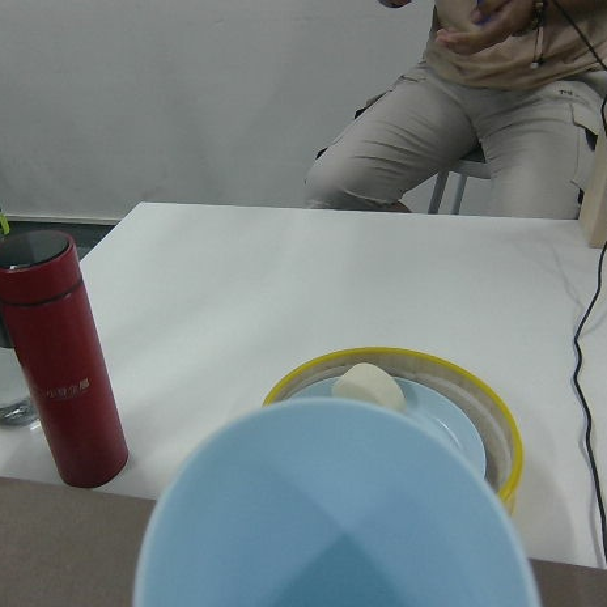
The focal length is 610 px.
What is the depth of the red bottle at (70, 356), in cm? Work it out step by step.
Physical size ≈ 5.8 cm
Endpoints: (22, 369), (99, 349)
Size in the image = √((99 − 22)² + (369 − 349)²) = 80 px
Distance from the camera = focal length × physical size ÷ size in the image = 610 × 5.8 ÷ 80 = 44.2 cm
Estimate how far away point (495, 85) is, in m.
1.149
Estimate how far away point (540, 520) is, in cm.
48.9
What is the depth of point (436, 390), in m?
0.562
